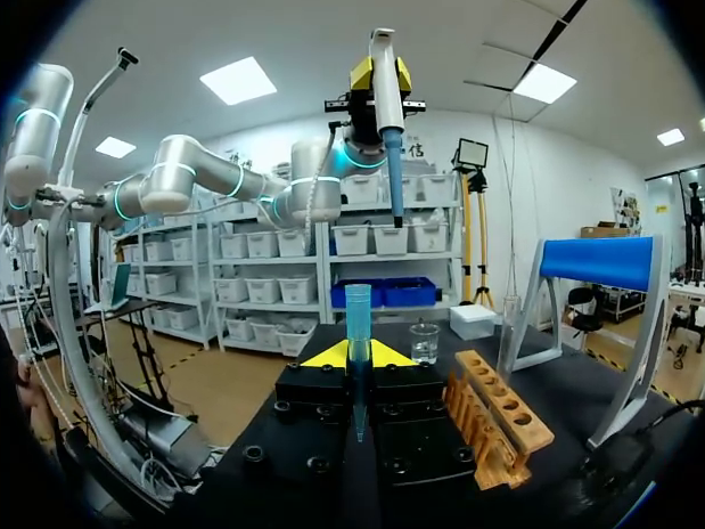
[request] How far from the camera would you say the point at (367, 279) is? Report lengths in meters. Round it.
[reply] 2.44 m.
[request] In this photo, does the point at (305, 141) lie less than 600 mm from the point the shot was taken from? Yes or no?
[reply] Yes.
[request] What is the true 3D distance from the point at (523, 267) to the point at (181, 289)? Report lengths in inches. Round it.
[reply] 172 in.
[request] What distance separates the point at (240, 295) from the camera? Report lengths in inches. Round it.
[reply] 84 in.
